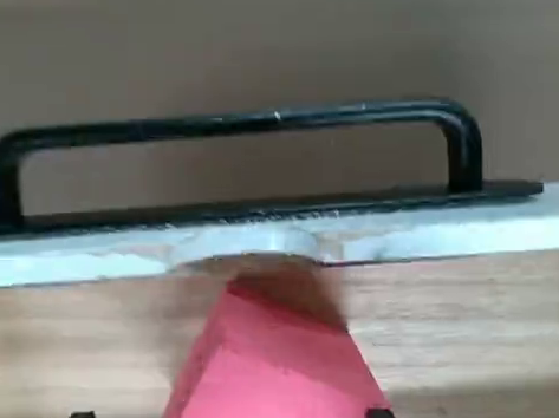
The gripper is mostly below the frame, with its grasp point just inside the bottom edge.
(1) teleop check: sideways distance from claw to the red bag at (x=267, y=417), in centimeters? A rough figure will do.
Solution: right by 1 cm
